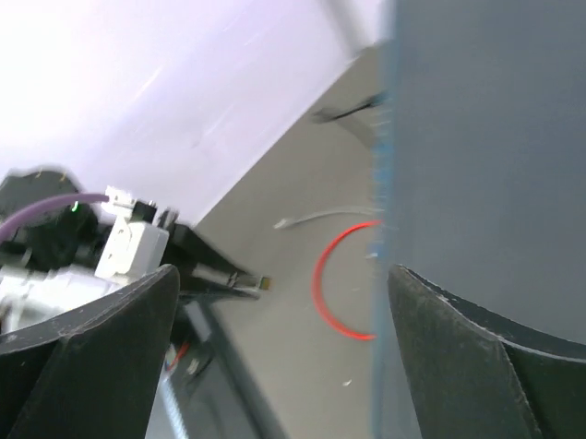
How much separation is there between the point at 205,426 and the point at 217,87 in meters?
0.692

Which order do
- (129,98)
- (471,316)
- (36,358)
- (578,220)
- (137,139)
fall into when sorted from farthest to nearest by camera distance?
1. (137,139)
2. (129,98)
3. (578,220)
4. (471,316)
5. (36,358)

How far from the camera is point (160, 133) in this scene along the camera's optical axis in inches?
32.22

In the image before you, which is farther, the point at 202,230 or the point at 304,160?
the point at 202,230

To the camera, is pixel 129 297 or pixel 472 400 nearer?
pixel 472 400

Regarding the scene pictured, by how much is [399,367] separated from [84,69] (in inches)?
29.95

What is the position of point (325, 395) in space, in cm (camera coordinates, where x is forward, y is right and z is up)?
(52.6, 4.7, -25.8)

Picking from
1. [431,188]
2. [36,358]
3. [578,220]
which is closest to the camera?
[36,358]

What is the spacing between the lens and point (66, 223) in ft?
1.011

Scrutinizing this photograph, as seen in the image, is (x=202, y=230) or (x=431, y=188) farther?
(x=202, y=230)

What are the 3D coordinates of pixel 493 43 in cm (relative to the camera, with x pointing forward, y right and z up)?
(29.0, 16.2, 14.2)

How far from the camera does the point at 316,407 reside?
523 mm

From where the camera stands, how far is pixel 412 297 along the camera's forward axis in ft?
0.395

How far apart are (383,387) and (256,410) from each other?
430 millimetres

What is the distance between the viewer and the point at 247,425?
557 mm

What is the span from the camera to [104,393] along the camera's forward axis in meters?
0.088

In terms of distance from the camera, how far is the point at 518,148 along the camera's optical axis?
0.232m

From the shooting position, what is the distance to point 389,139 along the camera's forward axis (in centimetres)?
30.3

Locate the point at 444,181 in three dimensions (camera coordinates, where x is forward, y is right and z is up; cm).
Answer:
(25.2, 10.6, 2.7)

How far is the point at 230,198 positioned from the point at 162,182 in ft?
0.557

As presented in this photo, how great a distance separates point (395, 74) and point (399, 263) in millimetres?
197

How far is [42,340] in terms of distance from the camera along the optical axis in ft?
0.237

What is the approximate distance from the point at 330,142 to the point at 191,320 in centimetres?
47.8
